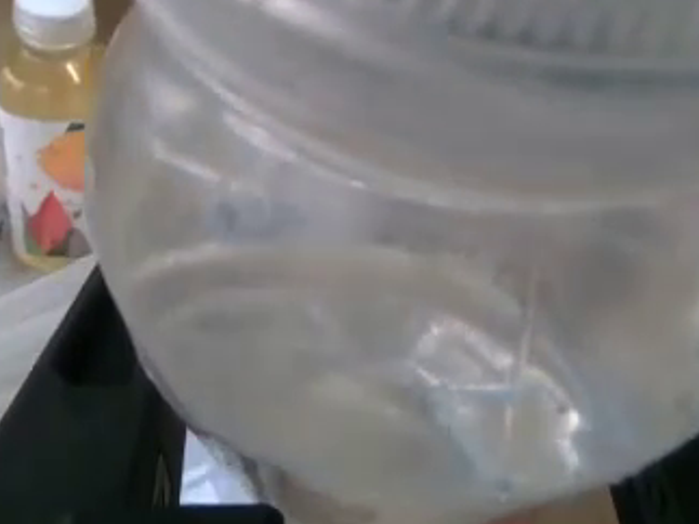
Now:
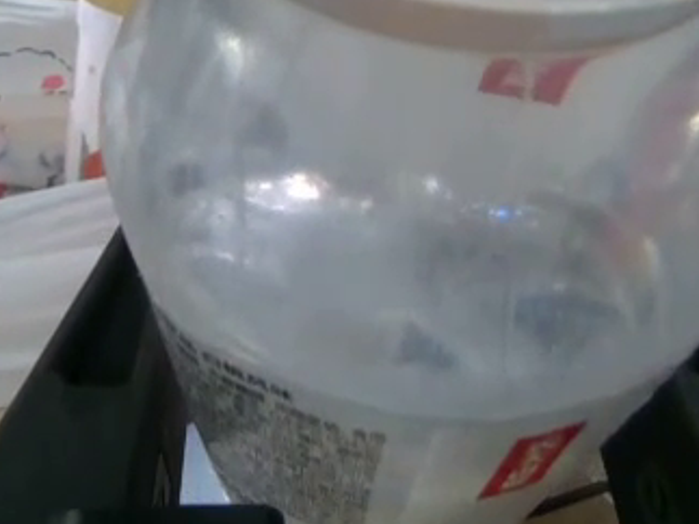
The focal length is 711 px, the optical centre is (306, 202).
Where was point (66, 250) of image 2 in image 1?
[35, 315]
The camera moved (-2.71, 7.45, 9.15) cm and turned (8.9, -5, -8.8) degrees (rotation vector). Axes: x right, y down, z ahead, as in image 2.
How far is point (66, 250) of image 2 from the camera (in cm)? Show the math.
Same point in image 1: (35, 315)
Lens distortion: small
Without the rotation = (35, 315) rotated by (-8.9, 5, 8.8) degrees = (74, 387)
Shift in y = 387 - 250 = 137 px
Pixels from centre = 387 - 202 = 185 px
Depth = (focal length * move down - pixels from centre * move ahead) / shift = (711 * 7.45 - 185 * 9.15) / 137 = (5296.95 - 1692.75) / 137 = 3604.2 / 137 = 26.3 cm
